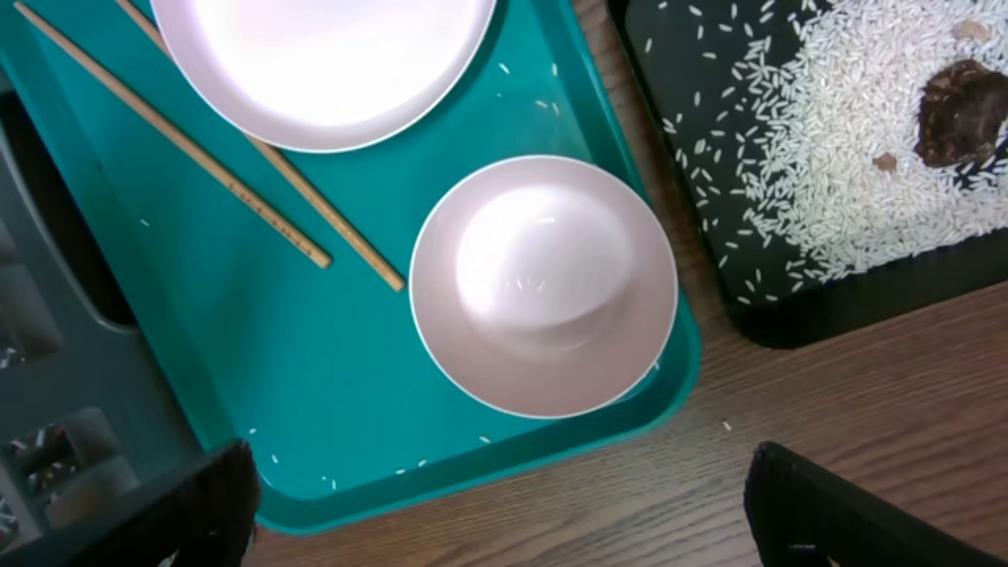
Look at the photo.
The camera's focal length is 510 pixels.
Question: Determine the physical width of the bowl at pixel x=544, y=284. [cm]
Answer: 12.2 cm

